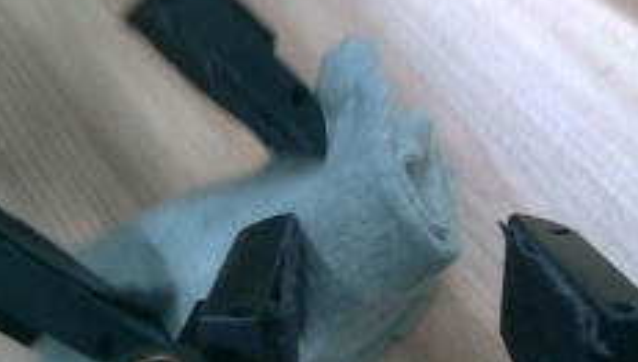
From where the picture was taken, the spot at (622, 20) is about 14.1 centimeters away.
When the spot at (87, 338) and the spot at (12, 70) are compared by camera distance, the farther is the spot at (12, 70).
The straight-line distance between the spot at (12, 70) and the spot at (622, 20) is 16.7 centimeters.
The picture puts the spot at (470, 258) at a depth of 12.7 centimeters.
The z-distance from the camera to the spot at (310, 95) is 9.8 centimeters.
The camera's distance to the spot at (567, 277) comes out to 7.4 centimeters.
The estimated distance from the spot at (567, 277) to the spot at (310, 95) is 4.8 centimeters.
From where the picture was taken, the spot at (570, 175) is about 12.9 centimeters away.
